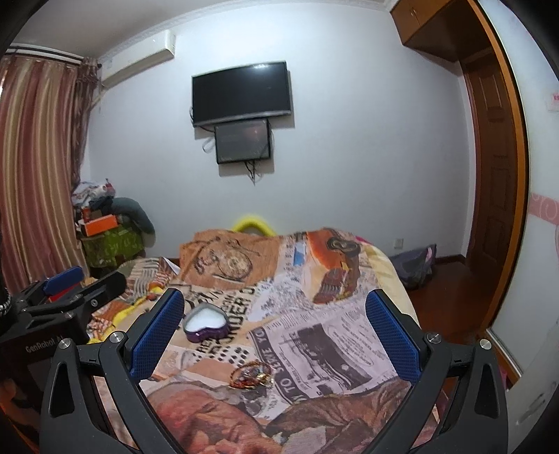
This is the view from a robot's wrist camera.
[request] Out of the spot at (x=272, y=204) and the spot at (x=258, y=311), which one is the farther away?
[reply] The spot at (x=272, y=204)
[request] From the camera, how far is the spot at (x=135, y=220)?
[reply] 1.54 m
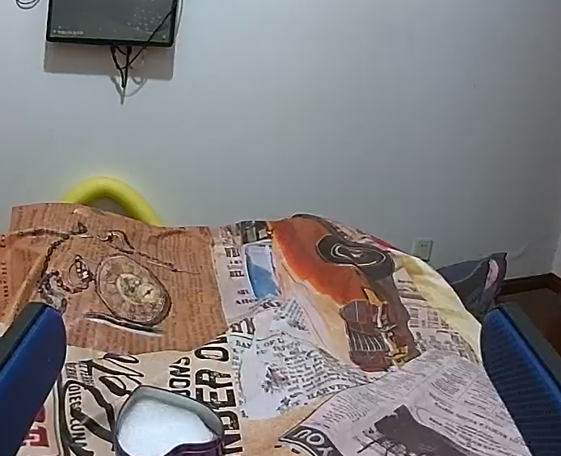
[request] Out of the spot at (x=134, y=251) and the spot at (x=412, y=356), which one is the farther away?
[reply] The spot at (x=134, y=251)
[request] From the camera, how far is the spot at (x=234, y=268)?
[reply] 0.96 m
